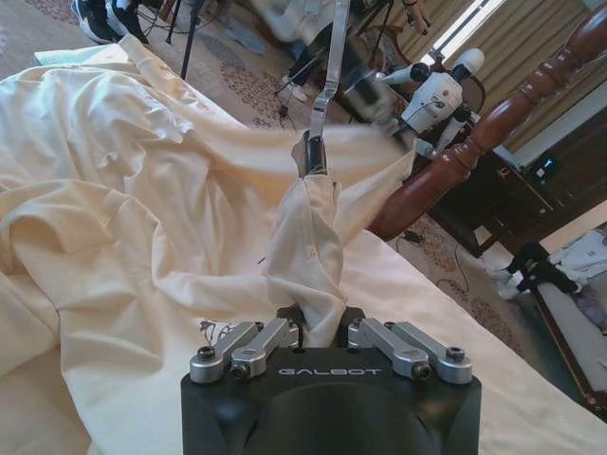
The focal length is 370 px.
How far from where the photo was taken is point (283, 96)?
299.6 cm

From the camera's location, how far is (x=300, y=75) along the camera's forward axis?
122.80 inches

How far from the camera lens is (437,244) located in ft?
10.281

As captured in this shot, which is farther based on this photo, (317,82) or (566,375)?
(317,82)

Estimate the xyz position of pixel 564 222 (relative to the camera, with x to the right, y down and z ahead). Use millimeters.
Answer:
(3227, -95, 4450)

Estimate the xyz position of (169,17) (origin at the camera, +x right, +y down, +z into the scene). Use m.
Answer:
(-0.860, -1.418, 2.449)

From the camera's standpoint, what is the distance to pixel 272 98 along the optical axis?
2.812 metres

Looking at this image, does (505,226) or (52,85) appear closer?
(52,85)

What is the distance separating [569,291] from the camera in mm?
3239

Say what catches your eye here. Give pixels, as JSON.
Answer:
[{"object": "clothes", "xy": [115, 189]}]

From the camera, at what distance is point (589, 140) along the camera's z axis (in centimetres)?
401.4

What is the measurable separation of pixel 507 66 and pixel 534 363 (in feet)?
11.509

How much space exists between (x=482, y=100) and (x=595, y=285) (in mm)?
2332

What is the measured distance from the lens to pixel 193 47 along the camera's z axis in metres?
2.472

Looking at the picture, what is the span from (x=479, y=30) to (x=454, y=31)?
276mm

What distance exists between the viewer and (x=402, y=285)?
0.771m

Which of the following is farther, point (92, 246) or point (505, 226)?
point (505, 226)

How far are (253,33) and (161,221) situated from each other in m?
3.586
